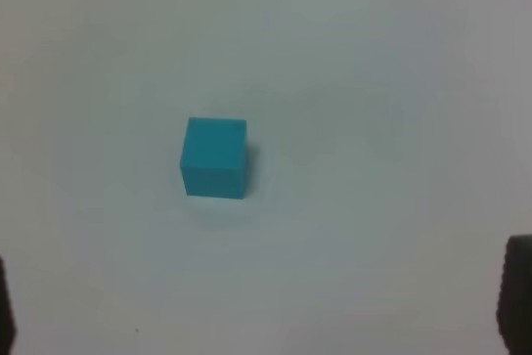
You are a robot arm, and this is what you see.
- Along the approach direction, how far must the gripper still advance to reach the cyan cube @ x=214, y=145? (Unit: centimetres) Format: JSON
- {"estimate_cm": 25.5}
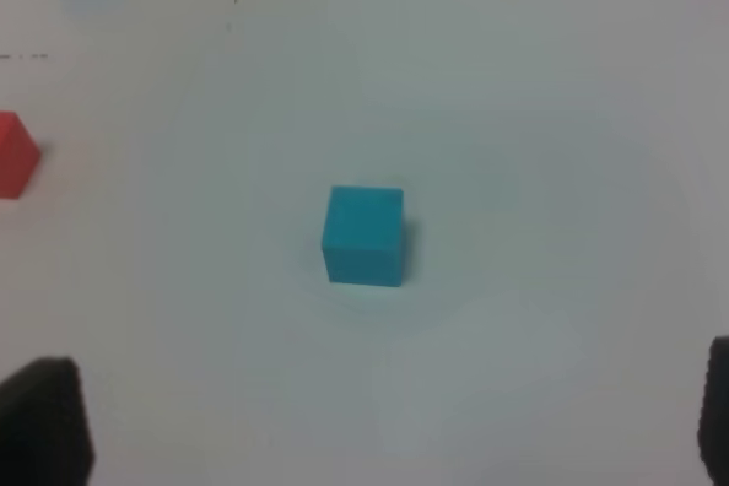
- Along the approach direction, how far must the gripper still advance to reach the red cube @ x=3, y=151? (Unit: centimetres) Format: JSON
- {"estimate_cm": 33.1}
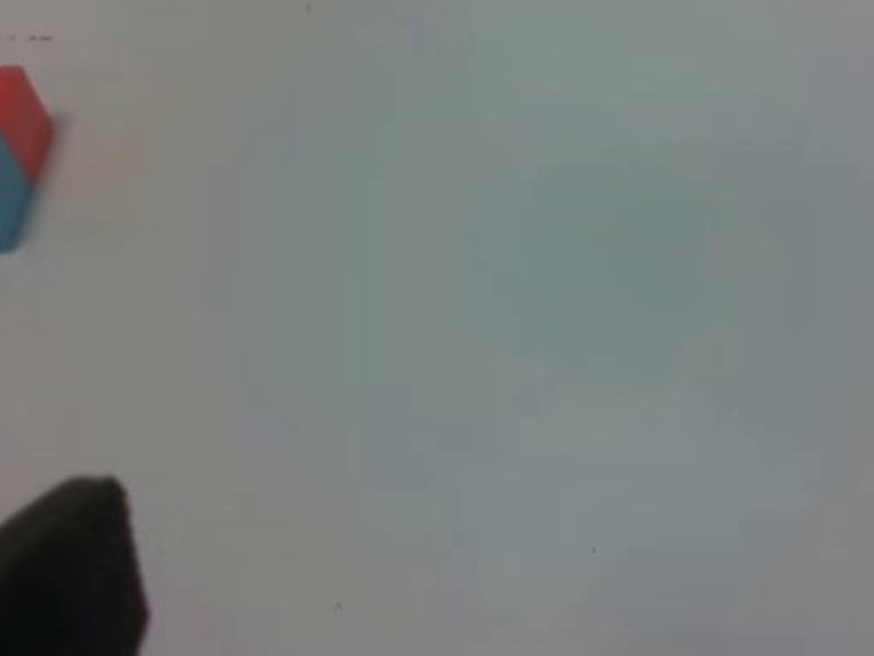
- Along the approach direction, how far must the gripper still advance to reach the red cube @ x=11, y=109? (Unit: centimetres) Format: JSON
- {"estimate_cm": 34.6}
